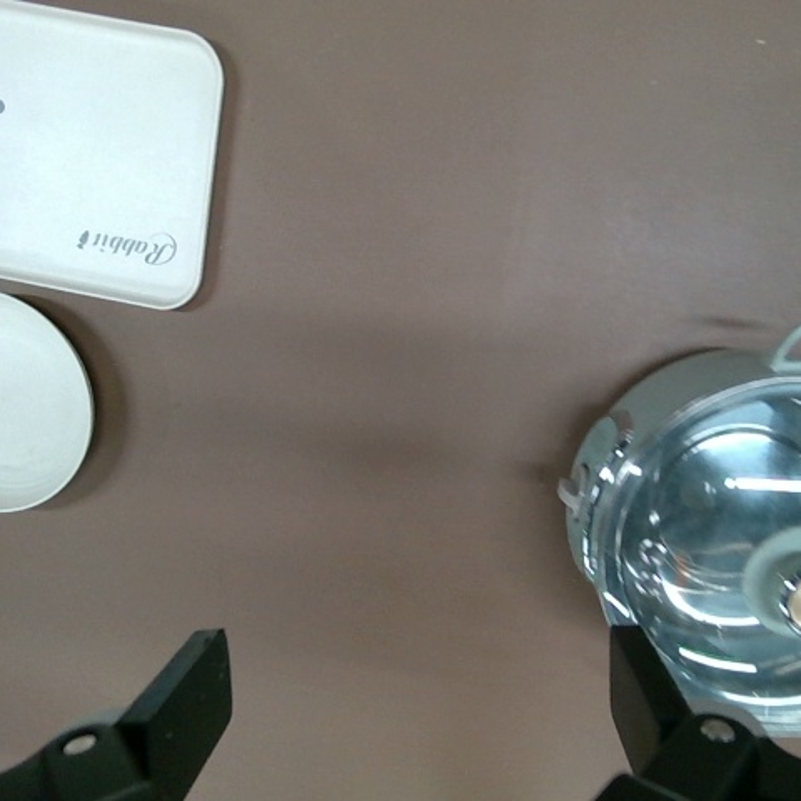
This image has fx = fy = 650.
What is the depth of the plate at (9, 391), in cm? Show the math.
Real size ~ 18.8 cm
Opposite edges: (9, 297), (9, 511)
Size in pixels = 511 - 297 = 214 px
Distance = focal length * real size / size in pixels = 650 * 18.8 / 214 = 57.1 cm
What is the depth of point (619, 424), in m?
0.45
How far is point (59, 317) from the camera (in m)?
0.56
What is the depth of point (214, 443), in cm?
56.7
